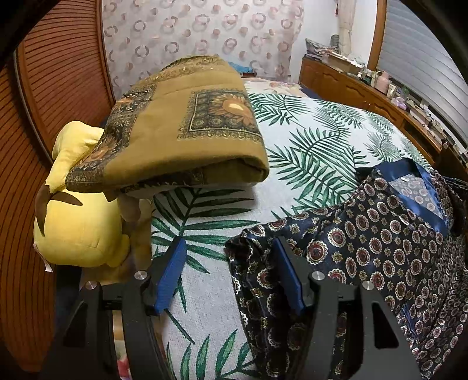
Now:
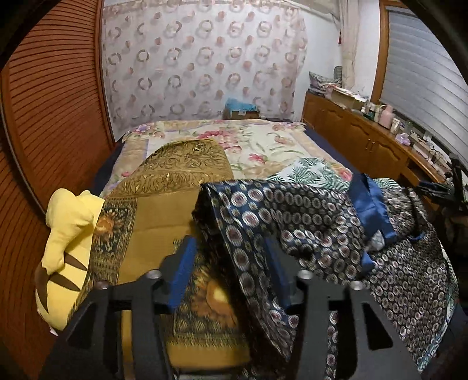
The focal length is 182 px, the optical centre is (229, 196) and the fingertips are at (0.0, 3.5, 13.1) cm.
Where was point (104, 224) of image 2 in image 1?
[125, 100]
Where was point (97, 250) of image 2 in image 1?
[117, 112]
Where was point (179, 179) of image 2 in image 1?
[194, 68]
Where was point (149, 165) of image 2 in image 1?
[166, 69]
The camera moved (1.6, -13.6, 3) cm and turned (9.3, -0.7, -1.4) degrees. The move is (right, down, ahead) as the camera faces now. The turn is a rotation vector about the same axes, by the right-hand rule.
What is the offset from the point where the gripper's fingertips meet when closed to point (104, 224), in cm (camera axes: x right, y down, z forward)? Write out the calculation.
In image 1: (125, 100)
Lens distortion: too large to triangulate
Depth by eye ≈ 18.1 cm
Right of the camera ≈ -15.2 cm
Down from the camera ≈ 3.4 cm
Offset = (right, down, depth) − fingertips = (-15.2, 3.4, 18.1) − (0.0, 3.5, 13.1) = (-15.2, -0.1, 5.0) cm
Between the fingers? no
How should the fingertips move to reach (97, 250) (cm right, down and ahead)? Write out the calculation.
In image 1: (117, 112)
Lens distortion: too large to triangulate
Depth by eye ≈ 15.6 cm
Right of the camera ≈ -14.7 cm
Down from the camera ≈ 5.9 cm
Offset = (right, down, depth) − fingertips = (-14.7, 5.9, 15.6) − (0.0, 3.5, 13.1) = (-14.7, 2.4, 2.5) cm
Between the fingers? no
